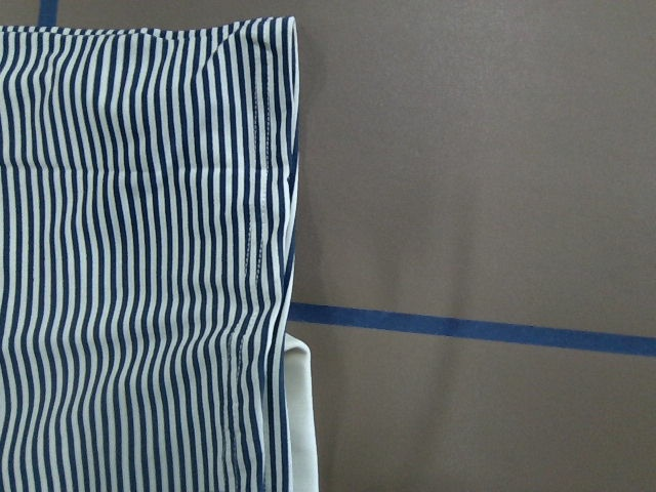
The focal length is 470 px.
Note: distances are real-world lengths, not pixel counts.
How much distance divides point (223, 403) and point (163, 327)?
48mm

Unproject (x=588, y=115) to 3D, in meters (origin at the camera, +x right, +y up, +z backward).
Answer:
(0.137, 0.068, -0.250)

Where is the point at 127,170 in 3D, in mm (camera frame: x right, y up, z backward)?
(-104, 38, -245)

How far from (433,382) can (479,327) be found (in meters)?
0.037

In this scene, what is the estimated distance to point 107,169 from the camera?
244 millimetres

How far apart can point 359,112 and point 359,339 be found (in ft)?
0.393

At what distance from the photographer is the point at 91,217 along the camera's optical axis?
0.243m

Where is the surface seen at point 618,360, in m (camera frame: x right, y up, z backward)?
(0.150, -0.060, -0.245)

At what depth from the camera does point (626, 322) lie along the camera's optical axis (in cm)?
24.6

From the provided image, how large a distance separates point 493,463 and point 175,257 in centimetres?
19.5

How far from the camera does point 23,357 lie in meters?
0.240

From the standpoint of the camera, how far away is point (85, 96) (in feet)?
0.788

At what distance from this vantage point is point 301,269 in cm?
24.8

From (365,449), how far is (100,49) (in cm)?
24.8

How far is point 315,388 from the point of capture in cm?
24.6

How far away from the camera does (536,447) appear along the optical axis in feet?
0.802

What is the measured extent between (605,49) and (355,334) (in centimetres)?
20.1

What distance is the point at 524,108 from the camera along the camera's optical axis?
0.821 feet
